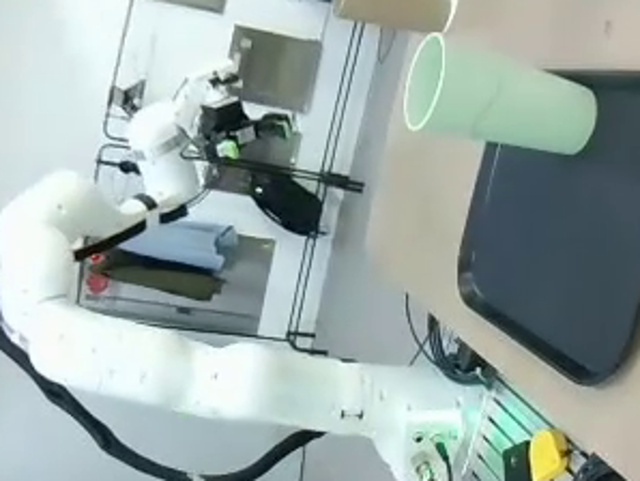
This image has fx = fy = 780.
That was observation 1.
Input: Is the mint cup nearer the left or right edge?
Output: right
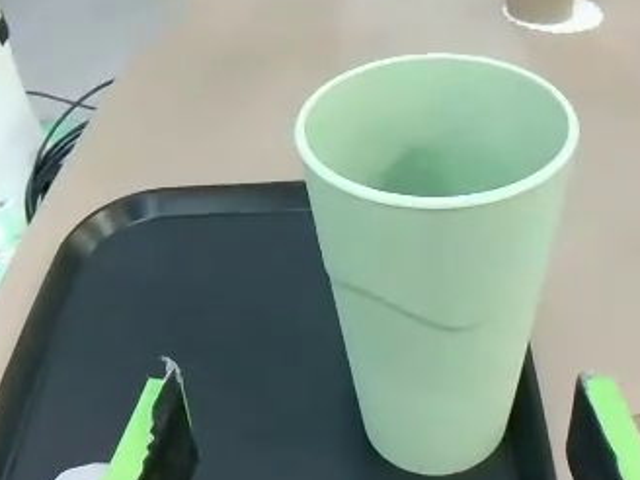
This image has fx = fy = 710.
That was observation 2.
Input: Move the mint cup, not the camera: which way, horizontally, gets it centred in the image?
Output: left
